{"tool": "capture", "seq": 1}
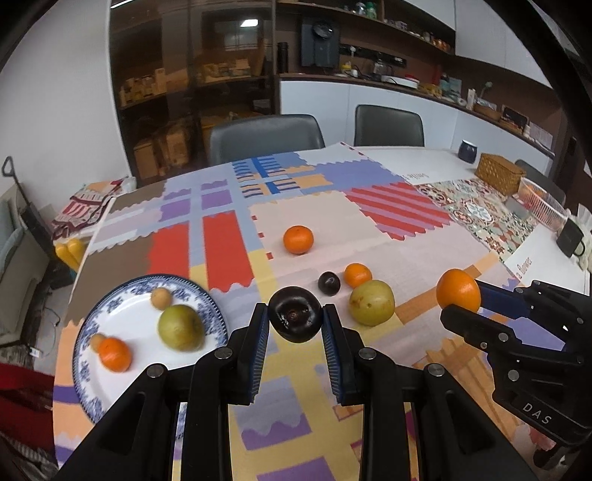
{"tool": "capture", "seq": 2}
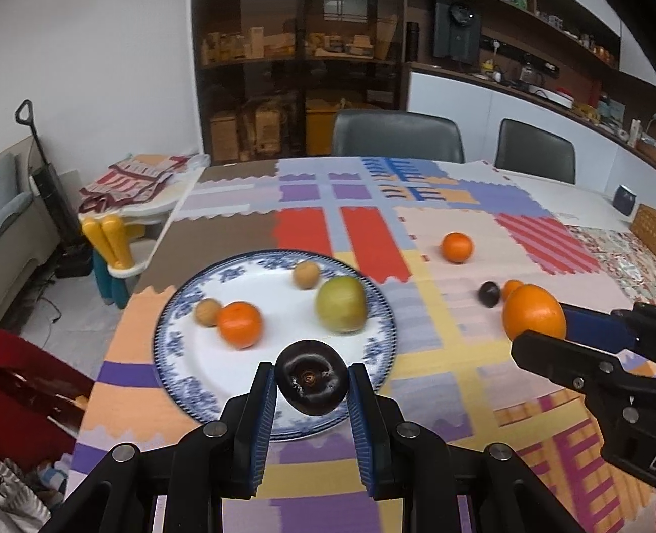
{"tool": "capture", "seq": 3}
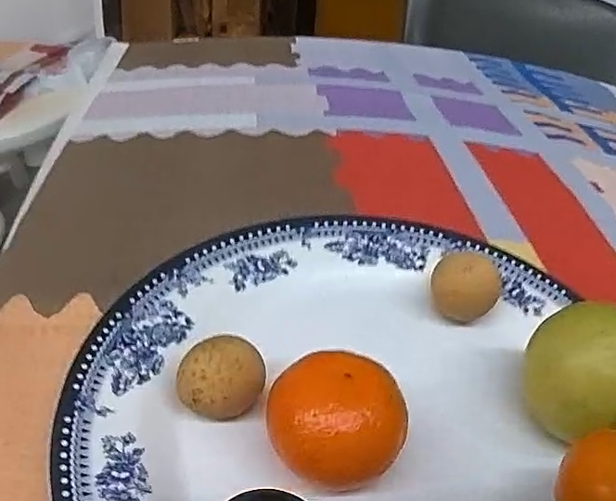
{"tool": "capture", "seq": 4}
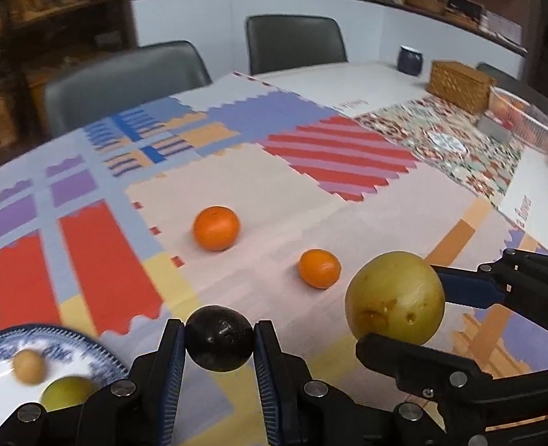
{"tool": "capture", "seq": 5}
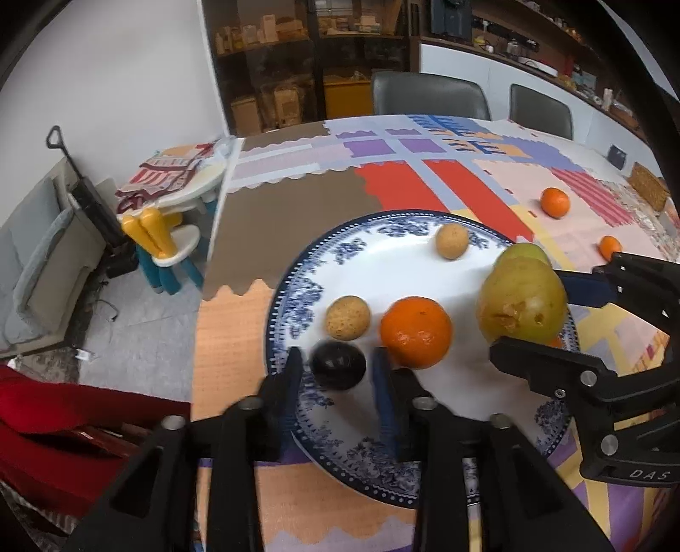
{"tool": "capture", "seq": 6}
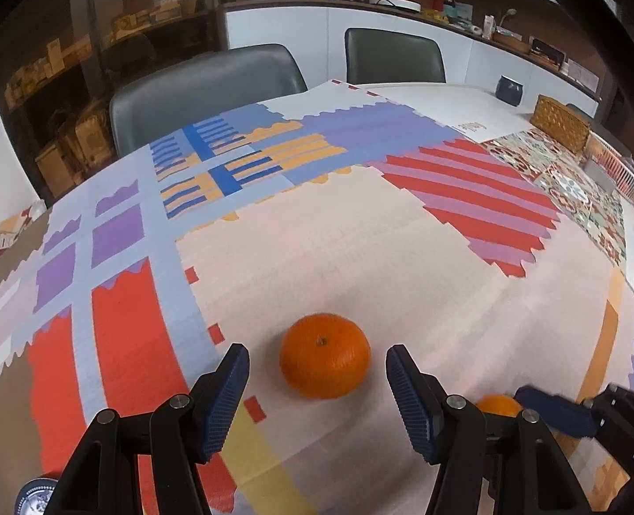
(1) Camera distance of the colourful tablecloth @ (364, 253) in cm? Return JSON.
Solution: {"answer_cm": 18.1}
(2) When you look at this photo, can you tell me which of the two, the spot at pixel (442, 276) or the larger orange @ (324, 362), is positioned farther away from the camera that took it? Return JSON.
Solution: {"answer": "spot at pixel (442, 276)"}
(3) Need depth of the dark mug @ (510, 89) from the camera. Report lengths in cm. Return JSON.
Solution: {"answer_cm": 54.9}
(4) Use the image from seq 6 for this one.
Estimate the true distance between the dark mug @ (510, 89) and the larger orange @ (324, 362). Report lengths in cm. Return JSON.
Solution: {"answer_cm": 93.1}
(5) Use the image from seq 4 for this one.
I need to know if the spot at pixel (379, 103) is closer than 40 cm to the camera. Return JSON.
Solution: {"answer": false}
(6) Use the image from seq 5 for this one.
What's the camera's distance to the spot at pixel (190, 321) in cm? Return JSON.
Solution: {"answer_cm": 104.9}
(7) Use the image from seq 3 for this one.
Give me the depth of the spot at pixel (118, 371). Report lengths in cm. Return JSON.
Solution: {"answer_cm": 17.4}
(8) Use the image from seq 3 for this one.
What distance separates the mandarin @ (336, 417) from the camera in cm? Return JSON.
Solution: {"answer_cm": 14.1}
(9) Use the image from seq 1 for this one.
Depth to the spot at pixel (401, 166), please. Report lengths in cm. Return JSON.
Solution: {"answer_cm": 60.1}
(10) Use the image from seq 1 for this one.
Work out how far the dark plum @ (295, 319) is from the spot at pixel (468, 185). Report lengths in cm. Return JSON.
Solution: {"answer_cm": 72.3}
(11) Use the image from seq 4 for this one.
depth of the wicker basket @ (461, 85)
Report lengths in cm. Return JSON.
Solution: {"answer_cm": 67.1}
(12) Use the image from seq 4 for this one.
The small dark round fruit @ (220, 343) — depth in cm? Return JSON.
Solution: {"answer_cm": 10.5}
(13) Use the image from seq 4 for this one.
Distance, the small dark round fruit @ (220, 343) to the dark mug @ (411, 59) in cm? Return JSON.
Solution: {"answer_cm": 104.6}
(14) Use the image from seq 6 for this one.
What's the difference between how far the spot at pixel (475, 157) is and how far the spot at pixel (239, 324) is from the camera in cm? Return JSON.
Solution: {"answer_cm": 13.6}
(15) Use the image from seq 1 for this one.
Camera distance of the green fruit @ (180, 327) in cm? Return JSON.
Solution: {"answer_cm": 17.9}
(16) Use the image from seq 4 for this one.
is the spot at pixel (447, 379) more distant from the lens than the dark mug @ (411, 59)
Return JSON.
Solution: {"answer": false}
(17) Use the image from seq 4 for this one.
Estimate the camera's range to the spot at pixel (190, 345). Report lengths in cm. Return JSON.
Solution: {"answer_cm": 10.9}
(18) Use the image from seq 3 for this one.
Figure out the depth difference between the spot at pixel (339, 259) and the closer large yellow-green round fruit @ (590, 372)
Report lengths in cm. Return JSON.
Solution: {"answer_cm": 8.3}
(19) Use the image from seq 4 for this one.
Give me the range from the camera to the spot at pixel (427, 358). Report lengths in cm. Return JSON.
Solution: {"answer_cm": 10.4}
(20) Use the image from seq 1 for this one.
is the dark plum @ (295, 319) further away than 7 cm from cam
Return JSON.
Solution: {"answer": true}
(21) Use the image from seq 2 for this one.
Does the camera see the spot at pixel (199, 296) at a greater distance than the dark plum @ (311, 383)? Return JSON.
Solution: {"answer": true}
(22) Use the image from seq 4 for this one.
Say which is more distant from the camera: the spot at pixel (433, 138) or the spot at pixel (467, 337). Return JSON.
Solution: {"answer": "spot at pixel (433, 138)"}
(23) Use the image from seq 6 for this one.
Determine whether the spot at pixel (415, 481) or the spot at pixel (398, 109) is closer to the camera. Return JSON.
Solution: {"answer": "spot at pixel (415, 481)"}
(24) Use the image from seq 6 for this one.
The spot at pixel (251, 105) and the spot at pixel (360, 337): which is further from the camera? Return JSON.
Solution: {"answer": "spot at pixel (251, 105)"}
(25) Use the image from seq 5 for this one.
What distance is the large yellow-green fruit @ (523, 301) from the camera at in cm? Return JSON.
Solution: {"answer_cm": 8.7}
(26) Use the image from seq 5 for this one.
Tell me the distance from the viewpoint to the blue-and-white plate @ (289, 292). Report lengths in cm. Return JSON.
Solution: {"answer_cm": 16.8}
